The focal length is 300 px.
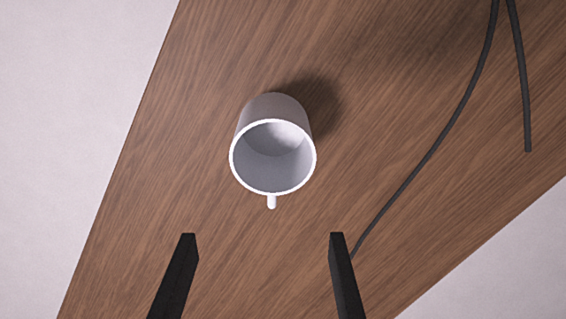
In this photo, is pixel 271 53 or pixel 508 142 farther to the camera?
pixel 508 142

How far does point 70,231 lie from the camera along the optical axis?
124.5 cm

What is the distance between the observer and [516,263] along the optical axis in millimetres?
1375

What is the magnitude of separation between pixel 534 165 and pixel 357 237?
9.55 inches

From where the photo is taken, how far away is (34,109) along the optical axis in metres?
0.997

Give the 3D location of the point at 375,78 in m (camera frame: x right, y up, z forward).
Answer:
(0.100, 0.088, 0.331)

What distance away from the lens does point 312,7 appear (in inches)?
11.69

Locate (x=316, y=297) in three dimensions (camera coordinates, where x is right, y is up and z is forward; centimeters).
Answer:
(5.5, -22.6, 50.1)

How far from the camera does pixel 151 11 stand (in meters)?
0.866

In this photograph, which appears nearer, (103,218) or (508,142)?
(508,142)

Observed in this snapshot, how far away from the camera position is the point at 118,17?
2.858 ft

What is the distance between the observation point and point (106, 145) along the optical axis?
41.86 inches

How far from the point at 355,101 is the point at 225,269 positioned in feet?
1.031

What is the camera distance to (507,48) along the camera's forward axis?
31.8 centimetres

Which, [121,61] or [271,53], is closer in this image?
[271,53]

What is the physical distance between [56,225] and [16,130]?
414 millimetres

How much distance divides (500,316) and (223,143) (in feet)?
6.133

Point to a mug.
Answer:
(272, 146)
